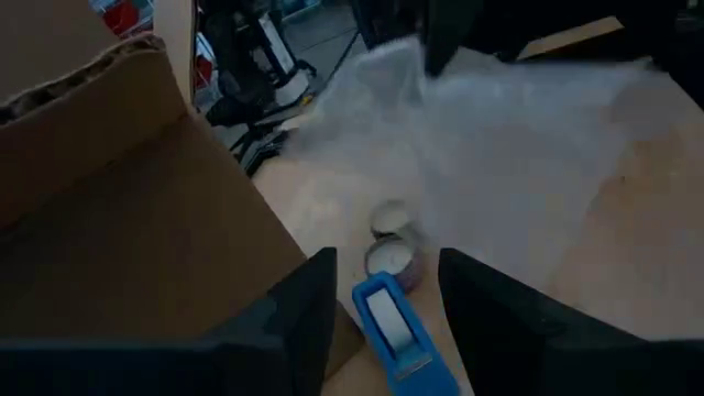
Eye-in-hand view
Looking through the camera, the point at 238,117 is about 2.67 m away.
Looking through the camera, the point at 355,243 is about 0.48 m away.
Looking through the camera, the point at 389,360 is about 0.28 m away.
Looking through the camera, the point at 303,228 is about 0.55 m away.
